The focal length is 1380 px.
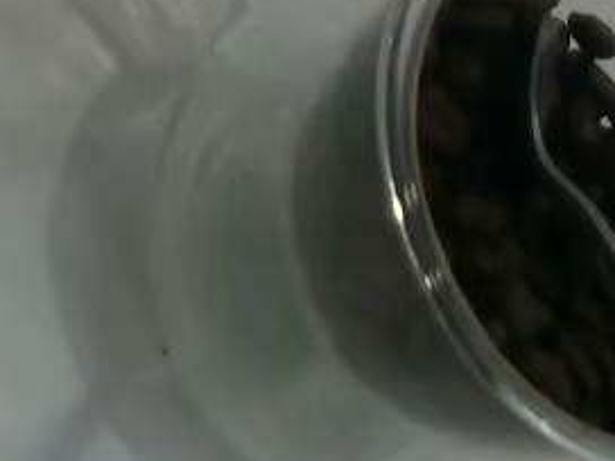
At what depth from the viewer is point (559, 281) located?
0.654 feet

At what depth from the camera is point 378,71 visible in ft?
0.625

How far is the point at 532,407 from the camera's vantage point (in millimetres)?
183

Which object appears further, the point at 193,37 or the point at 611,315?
the point at 193,37

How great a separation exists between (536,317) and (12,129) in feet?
0.320

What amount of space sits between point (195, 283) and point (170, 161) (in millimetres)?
24

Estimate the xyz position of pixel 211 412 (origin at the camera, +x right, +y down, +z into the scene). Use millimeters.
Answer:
(-17, 32, 242)

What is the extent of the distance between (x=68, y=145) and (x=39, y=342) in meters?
0.036

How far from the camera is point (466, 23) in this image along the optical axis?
20.5 cm

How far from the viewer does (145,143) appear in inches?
9.86

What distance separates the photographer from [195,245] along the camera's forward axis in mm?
235

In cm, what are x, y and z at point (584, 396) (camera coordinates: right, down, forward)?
(3.8, 2.3, 19.1)

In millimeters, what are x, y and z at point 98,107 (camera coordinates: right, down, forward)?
(-37, -22, 247)

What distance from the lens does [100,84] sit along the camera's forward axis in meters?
0.248

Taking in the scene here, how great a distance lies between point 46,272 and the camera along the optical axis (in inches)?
9.17

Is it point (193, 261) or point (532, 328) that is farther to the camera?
point (193, 261)

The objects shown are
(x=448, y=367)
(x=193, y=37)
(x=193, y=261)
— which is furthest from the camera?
(x=193, y=37)

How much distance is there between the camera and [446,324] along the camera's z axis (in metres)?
0.183

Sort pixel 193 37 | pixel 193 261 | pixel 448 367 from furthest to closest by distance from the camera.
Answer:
pixel 193 37 > pixel 193 261 > pixel 448 367

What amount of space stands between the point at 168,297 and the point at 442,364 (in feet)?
0.225

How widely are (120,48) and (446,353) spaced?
0.323 ft

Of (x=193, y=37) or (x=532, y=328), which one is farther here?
(x=193, y=37)

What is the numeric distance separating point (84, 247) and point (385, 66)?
0.073 meters
